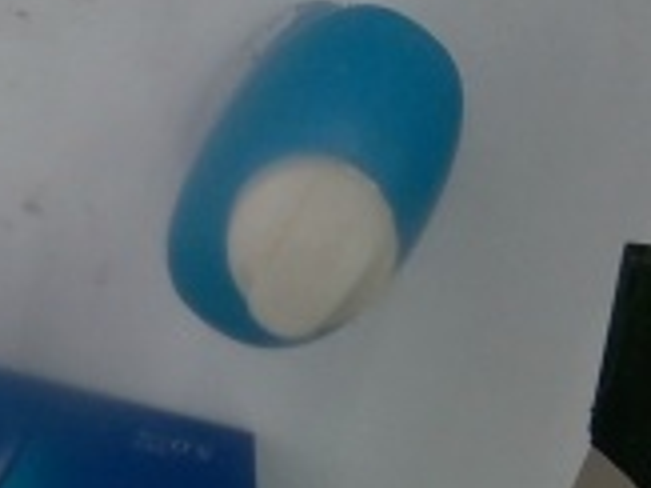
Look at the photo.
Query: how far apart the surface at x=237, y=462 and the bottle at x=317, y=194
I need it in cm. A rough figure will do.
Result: Close to 22 centimeters.
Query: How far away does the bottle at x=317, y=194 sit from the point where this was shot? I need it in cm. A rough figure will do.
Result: Estimated at 17 centimeters.
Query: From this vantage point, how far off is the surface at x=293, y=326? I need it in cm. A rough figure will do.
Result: It's about 17 centimeters away.
